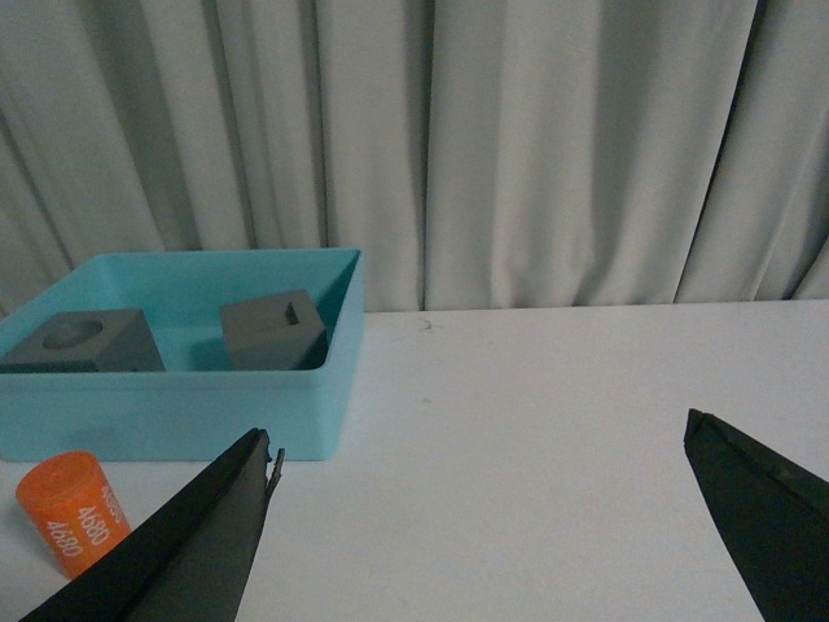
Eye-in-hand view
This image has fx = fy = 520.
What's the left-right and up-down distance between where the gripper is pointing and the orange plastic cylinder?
Left: 22.8 centimeters, then down: 19.1 centimeters
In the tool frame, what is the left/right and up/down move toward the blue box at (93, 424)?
Left: 27.4 centimeters, then down: 21.8 centimeters
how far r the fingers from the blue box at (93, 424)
42.7 centimeters
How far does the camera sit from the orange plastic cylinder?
32.3 centimeters
